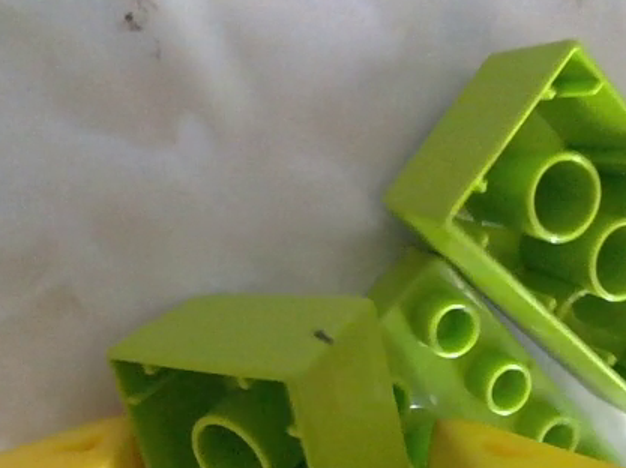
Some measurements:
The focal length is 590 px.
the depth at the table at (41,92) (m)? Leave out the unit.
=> 0.080
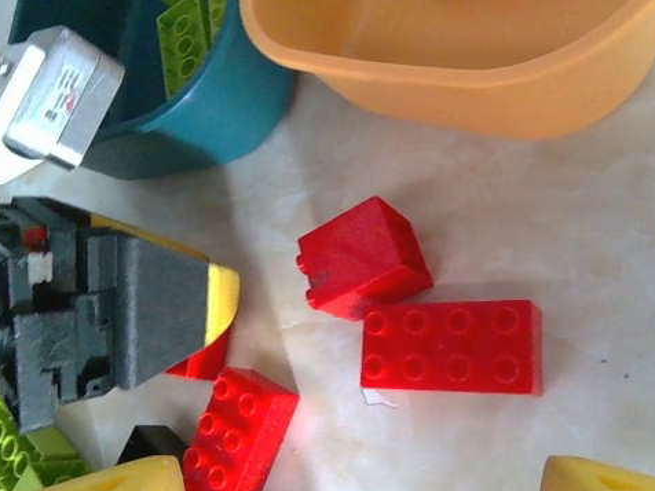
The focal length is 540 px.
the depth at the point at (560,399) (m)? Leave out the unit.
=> 0.179
